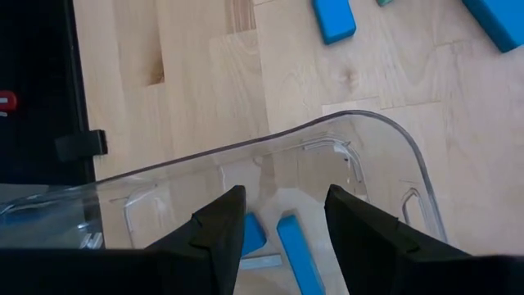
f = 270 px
(1) Distance from the jaw tips to the blue block at column 293, row 241 along the approach axis (millimeters)?
Solution: Roughly 77 mm.
(2) Sideways move to line up with the blue block at column 293, row 241, please. (Unit: millimeters)
Solution: It comes to 12 mm right.
(3) How much up or down, in end-effector terms, separates the jaws' aim from the blue block at column 293, row 241 (millimeters)?
Solution: Roughly 88 mm down.
